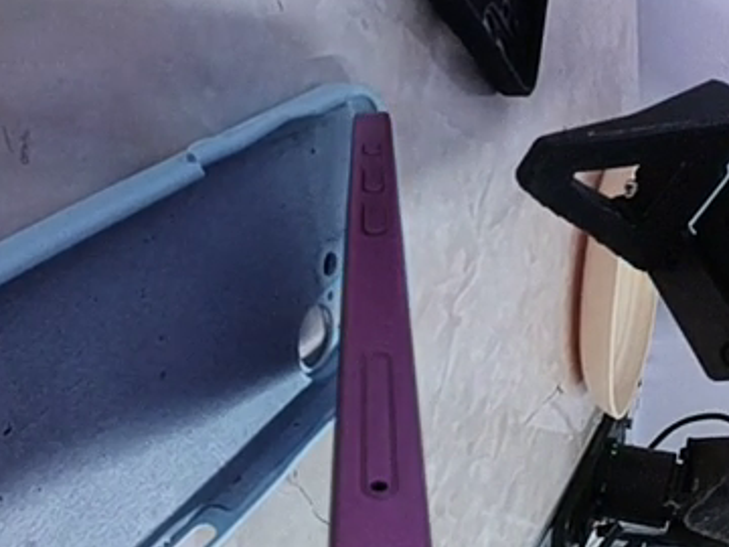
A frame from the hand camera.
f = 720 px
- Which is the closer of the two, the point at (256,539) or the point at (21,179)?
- The point at (21,179).
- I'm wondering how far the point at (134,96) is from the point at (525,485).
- 329 mm.
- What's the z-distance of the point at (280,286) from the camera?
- 166 mm.
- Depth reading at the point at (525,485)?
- 385 mm.
